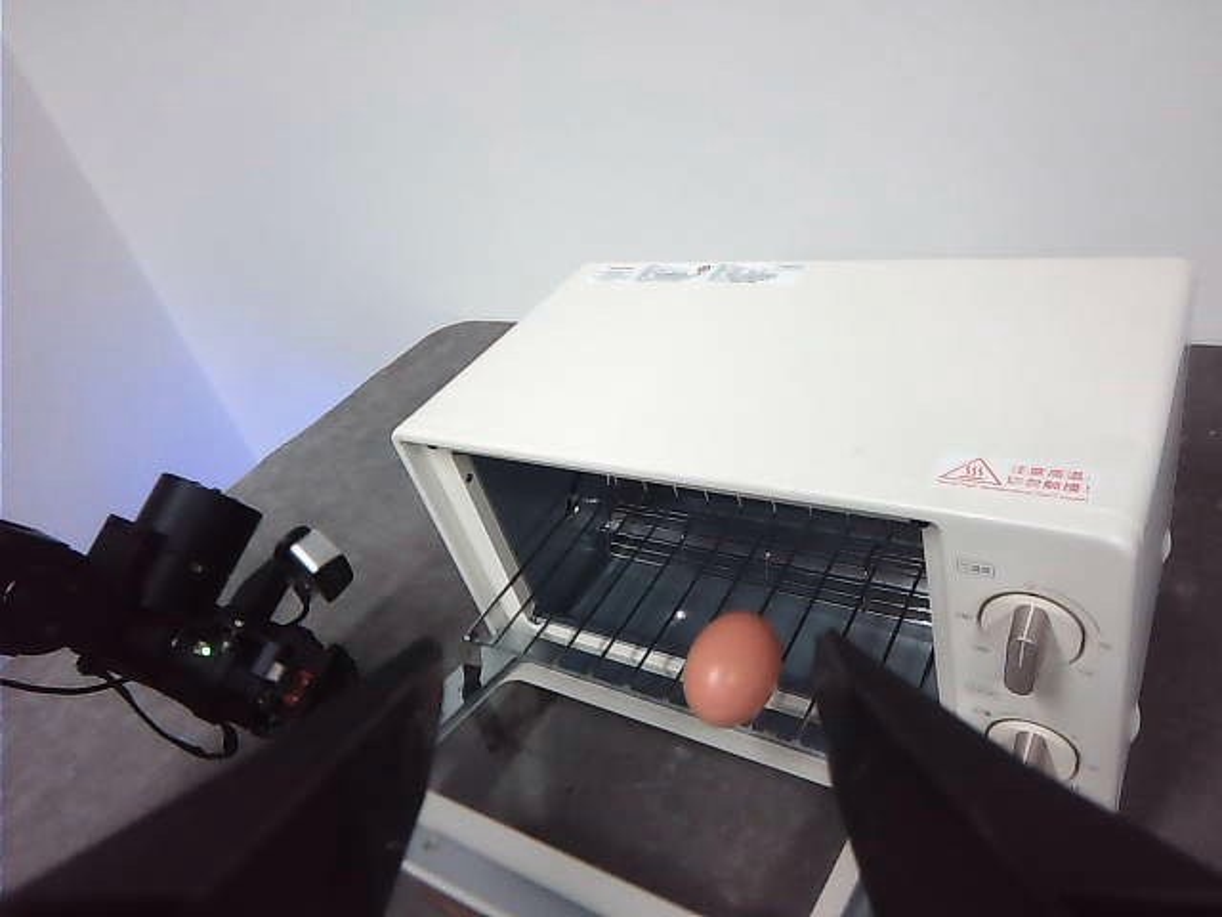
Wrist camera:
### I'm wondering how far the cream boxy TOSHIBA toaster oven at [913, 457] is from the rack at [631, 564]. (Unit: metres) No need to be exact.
~0.29 m

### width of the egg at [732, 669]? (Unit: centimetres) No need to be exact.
~4 cm

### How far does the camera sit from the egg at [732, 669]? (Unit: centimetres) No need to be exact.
~39 cm

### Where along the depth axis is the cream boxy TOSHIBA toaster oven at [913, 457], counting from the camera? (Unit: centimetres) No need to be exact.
~35 cm

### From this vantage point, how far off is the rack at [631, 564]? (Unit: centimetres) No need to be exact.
~60 cm

